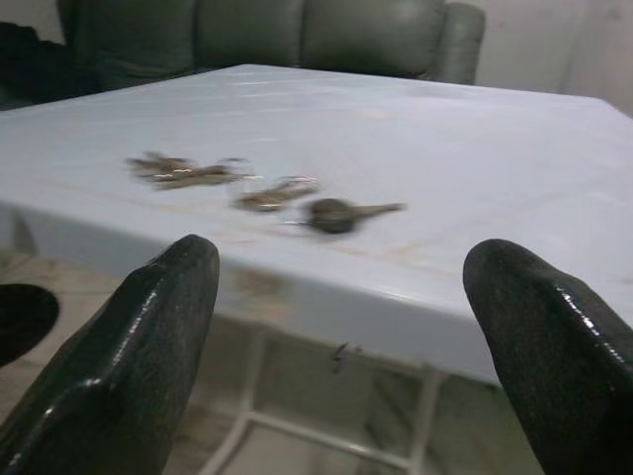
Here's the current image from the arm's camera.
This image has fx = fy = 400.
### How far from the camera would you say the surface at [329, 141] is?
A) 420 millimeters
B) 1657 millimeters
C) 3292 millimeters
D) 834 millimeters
A

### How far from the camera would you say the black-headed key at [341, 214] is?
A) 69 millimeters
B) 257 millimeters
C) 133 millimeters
B

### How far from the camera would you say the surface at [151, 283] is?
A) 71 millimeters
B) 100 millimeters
A

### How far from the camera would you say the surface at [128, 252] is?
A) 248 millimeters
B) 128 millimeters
A

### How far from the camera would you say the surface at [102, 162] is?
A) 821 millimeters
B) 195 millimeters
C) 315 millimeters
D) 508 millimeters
C

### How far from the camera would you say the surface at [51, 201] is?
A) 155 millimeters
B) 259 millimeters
B

